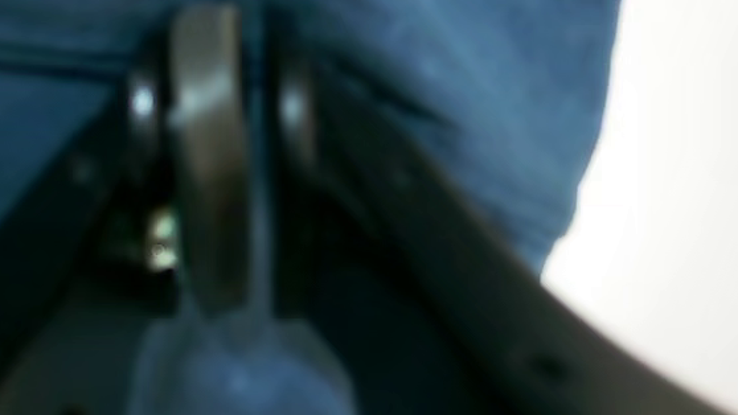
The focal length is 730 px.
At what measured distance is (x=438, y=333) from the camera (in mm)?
67

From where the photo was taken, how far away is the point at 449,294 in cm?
6.8

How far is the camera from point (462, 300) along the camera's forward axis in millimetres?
67

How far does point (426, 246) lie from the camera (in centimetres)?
7.3

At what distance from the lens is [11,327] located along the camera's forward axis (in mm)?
58

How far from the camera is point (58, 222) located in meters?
0.070

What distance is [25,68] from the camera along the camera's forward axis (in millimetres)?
93

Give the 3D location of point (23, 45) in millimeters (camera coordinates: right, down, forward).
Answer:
(-47, -22, 92)

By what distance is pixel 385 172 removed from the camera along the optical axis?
8.2 centimetres

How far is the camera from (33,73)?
9.3 centimetres

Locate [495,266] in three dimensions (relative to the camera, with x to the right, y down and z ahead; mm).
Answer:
(11, 5, 72)
